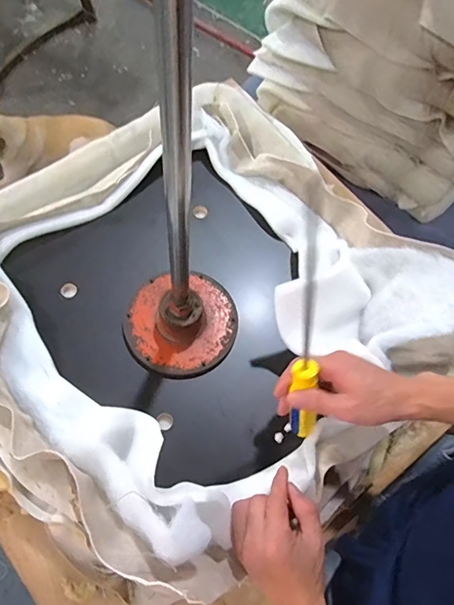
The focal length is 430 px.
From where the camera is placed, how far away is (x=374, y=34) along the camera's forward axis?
87.1cm

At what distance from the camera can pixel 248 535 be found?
0.395 meters

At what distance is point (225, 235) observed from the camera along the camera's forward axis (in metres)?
0.648

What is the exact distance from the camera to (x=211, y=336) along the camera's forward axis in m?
0.554

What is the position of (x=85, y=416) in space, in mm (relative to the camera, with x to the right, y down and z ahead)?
(-164, 133, 480)

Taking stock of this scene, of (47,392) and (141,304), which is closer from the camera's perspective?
(47,392)

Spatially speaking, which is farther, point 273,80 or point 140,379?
point 273,80

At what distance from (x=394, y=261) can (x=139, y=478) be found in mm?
402

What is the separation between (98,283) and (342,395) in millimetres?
350

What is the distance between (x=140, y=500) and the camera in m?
0.349

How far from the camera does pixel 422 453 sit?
22.56 inches

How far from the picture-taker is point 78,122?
2.022 m

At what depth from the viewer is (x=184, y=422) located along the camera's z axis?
1.679 ft

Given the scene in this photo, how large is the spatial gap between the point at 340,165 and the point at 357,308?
66.0cm

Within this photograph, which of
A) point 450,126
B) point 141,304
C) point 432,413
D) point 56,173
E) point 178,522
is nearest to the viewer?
point 178,522

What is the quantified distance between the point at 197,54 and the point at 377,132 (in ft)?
6.264

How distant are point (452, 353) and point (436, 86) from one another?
1.913ft

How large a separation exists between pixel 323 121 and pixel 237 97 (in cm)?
40.6

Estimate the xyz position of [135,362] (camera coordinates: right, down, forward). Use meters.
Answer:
(-0.117, 0.078, 0.536)

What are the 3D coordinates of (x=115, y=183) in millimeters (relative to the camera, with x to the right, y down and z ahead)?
(-159, -163, 631)

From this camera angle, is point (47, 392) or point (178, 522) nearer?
point (178, 522)

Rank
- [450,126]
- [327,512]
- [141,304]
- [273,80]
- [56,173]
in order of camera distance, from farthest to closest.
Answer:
1. [273,80]
2. [450,126]
3. [56,173]
4. [141,304]
5. [327,512]

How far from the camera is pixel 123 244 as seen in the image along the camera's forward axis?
60.4 cm
